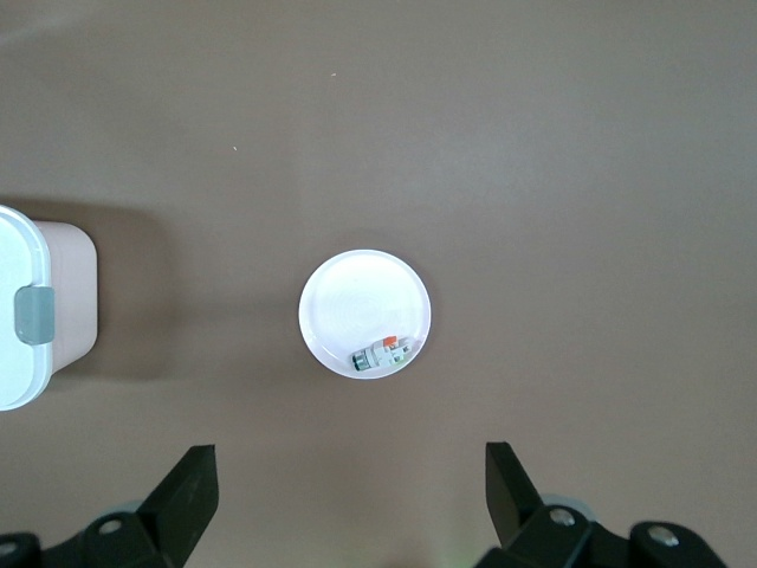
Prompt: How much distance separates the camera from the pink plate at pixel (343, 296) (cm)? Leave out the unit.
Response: 65.3

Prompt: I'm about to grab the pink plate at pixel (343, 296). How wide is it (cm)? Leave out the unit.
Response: 18.6

